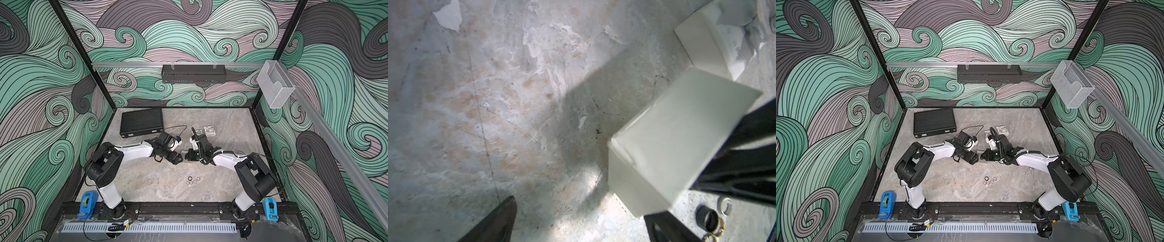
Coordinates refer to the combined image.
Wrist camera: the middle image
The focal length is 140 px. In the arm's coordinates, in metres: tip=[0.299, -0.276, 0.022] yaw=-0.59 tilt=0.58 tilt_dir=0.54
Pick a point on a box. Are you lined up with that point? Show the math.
Box: pixel (671, 142)
Going straight down, the gripper lands at: (574, 191)
Gap right in the picture ≈ 0.033 m
Gap up in the picture ≈ 0.040 m
Picture right, in the arm's axes = (cos(yaw), sin(yaw)) = (cos(-0.59), sin(-0.59)) = (0.831, -0.556)
Picture up, in the arm's axes = (-sin(yaw), cos(yaw)) = (0.556, 0.831)
Move = gap right × picture right + gap up × picture up = 0.033 × (0.831, -0.556) + 0.040 × (0.556, 0.831) = (0.050, 0.015) m
Goal = tip + move = (0.299, -0.276) + (0.050, 0.015) = (0.349, -0.261) m
Length of the move = √(0.050² + 0.015²) = 0.052 m
Lined up (within 0.02 m)? 0.052 ≥ 0.02, so no
